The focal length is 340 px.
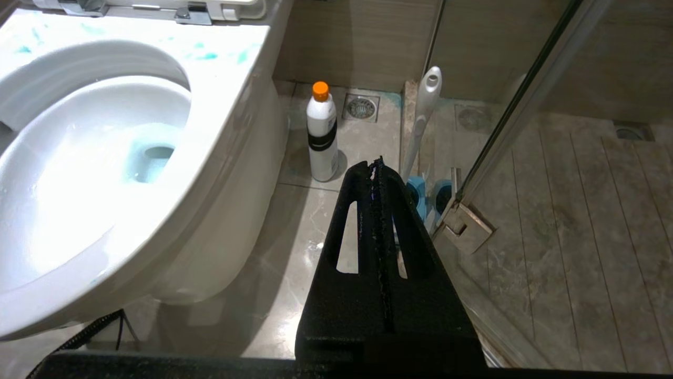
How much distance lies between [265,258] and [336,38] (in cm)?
59.4

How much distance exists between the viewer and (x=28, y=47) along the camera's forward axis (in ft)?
1.614

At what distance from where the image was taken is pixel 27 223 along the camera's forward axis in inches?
18.56

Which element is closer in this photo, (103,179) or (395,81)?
(103,179)

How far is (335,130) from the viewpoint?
2.449 ft

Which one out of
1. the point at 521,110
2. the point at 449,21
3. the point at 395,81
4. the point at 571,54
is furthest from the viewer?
the point at 395,81

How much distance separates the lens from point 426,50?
2.882 feet

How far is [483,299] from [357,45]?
69.3cm

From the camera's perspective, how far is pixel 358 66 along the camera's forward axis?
3.198 ft

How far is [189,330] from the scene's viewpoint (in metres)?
0.686

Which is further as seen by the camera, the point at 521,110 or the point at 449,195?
the point at 449,195

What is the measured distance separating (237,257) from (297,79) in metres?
0.598

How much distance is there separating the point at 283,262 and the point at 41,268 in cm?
42.0

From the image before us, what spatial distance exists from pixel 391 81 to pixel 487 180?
68.6 cm

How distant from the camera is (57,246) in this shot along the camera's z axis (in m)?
0.468

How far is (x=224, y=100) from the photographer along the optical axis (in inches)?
17.54

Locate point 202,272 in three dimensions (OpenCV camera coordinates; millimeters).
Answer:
(-257, 159, 642)

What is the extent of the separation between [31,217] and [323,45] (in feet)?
2.438

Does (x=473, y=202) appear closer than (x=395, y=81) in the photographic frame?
Yes

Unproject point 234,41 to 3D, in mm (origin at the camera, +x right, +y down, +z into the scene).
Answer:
(-154, -216, 502)

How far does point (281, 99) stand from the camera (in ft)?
3.342

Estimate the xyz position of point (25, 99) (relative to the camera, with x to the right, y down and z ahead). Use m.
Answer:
(-0.456, -0.128, 0.494)

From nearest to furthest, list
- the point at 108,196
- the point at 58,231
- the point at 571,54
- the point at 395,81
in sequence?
the point at 571,54, the point at 58,231, the point at 108,196, the point at 395,81
